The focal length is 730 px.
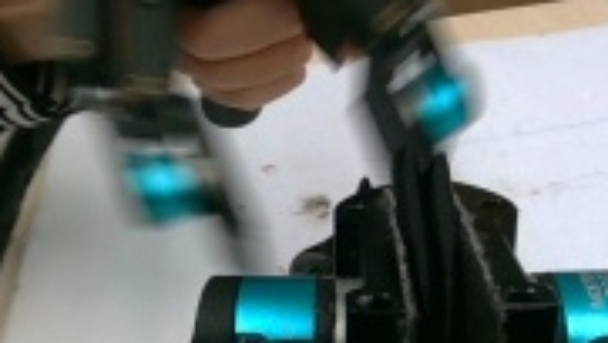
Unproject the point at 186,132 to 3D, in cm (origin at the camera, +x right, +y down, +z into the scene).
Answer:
(-2.6, -0.8, 16.5)

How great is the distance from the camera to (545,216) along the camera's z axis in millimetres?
398

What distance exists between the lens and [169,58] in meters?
0.178

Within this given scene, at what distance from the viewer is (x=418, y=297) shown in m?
0.092

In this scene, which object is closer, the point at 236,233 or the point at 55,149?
the point at 236,233

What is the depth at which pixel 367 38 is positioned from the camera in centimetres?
18.6

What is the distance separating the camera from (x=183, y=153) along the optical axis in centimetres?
16.4

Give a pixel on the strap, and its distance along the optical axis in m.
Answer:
(428,237), 0.100 m

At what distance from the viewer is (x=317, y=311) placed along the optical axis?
0.287ft

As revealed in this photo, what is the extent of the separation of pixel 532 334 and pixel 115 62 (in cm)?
13.1

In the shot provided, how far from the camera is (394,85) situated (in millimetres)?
173

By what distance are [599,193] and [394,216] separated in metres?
0.336

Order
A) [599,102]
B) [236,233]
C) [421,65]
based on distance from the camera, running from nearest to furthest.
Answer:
1. [236,233]
2. [421,65]
3. [599,102]

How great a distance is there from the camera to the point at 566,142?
45.4 cm

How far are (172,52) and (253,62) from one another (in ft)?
0.255

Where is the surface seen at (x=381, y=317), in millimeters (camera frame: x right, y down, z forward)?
(9, 16, 81)

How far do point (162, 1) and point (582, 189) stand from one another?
0.996 feet

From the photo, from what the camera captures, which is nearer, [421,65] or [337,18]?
[421,65]
